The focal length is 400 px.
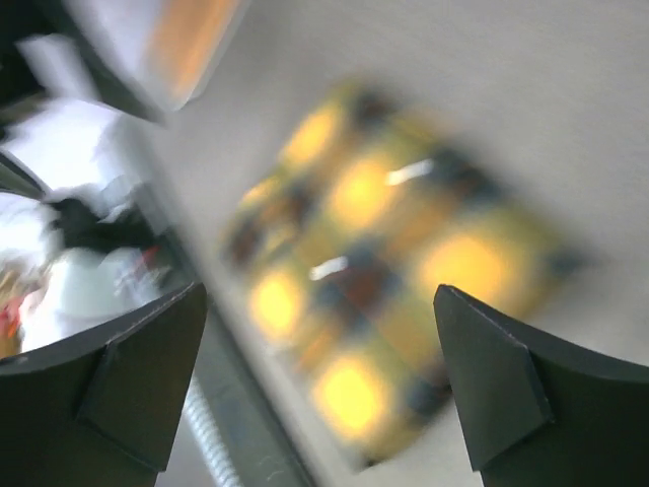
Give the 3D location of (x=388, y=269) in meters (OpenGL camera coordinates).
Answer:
(0.048, -0.020, -0.307)

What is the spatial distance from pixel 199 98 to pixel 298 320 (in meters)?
0.417

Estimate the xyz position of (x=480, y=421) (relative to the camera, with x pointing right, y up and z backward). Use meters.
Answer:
(0.041, -0.048, -0.106)

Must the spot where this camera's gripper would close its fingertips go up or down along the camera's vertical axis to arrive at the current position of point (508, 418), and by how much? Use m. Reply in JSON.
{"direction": "down", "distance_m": 0.022}

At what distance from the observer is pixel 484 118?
31.4 cm

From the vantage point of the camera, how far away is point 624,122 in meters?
0.253

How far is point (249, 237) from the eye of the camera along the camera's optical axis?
41.8 centimetres

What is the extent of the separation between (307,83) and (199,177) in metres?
0.237

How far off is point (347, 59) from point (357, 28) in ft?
0.103

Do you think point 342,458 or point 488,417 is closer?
point 488,417

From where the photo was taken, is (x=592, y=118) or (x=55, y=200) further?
(x=55, y=200)

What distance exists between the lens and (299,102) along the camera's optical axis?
1.502 feet

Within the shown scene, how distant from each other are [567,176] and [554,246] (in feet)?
0.192

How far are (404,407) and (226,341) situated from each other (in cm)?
29.4

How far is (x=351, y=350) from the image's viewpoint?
326mm

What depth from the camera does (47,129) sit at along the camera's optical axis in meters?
0.752

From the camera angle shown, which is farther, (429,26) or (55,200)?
(55,200)

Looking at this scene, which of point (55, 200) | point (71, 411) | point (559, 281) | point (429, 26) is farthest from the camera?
point (55, 200)

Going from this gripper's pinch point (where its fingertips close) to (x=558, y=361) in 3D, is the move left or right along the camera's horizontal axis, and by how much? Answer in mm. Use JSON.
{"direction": "right", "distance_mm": 47}

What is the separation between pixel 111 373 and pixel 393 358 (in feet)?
0.797

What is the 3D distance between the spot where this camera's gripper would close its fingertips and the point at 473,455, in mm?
72

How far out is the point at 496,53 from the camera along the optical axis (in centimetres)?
31.1

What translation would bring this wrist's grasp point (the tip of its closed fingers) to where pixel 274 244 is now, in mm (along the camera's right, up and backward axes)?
(-48, 17, -245)

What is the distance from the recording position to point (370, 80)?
0.391m

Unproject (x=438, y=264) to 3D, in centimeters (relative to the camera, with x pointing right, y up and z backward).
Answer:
(7.9, -1.5, -28.0)

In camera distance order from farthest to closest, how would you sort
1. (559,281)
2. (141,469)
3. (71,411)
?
(559,281) → (141,469) → (71,411)

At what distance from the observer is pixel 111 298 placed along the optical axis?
0.776 meters
